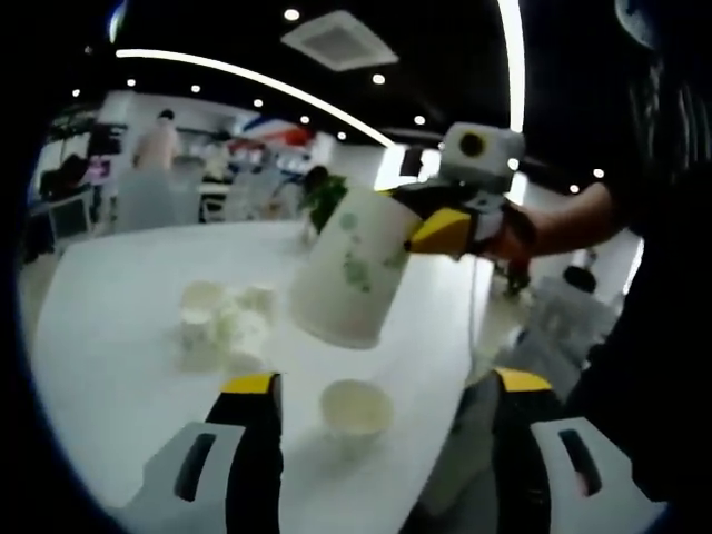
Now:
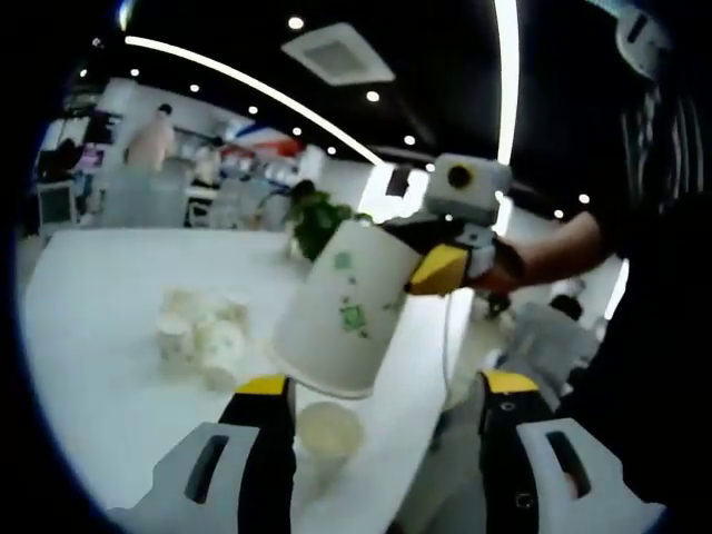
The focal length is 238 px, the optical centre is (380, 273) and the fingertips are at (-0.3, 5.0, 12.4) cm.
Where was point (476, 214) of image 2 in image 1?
[488, 179]
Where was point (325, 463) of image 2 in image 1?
[351, 440]
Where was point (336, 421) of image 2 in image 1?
[362, 399]
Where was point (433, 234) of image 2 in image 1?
[440, 198]
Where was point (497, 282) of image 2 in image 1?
[509, 250]
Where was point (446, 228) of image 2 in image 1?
[456, 193]
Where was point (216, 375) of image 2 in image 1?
[241, 360]
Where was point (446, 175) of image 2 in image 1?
[458, 143]
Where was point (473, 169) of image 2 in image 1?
[485, 136]
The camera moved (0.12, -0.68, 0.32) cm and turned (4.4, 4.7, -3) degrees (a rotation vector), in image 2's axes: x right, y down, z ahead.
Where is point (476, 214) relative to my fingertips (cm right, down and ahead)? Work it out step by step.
Match in image 1: (488, 179)
Lens distortion: too large to triangulate
Depth by eye: about 21.2 cm
Right of the camera: about 9.3 cm
Down from the camera: about -5.8 cm
From the fingertips = (right, down, depth) - fingertips = (9.3, -5.8, 21.2) - (-0.3, 5.0, 12.4) = (9.6, -10.8, 8.8) cm
Would the fingertips close on that exact spot? no
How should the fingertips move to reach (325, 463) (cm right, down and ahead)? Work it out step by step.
Match in image 1: (351, 440)
Lens distortion: too large to triangulate
Depth by eye: about 15.9 cm
Right of the camera: about -5.0 cm
Down from the camera: about 17.1 cm
From the fingertips = (right, down, depth) - fingertips = (-5.0, 17.1, 15.9) - (-0.3, 5.0, 12.4) = (-4.7, 12.1, 3.5) cm
Would the fingertips close on that exact spot? no
